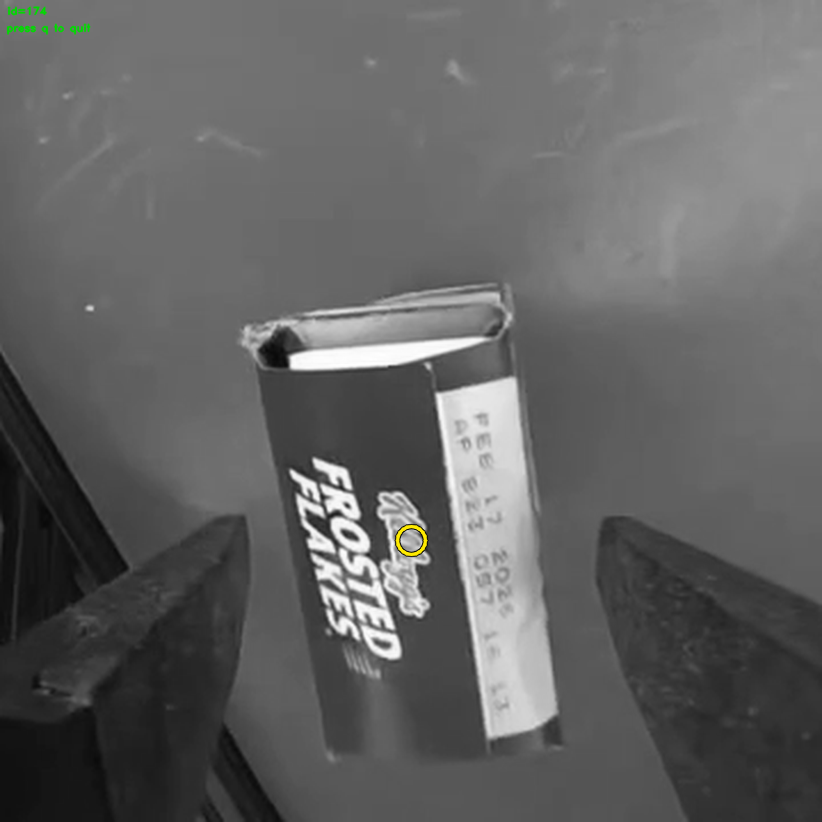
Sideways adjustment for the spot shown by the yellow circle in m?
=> Left 0.002 meters
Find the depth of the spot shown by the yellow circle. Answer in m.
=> 0.111 meters
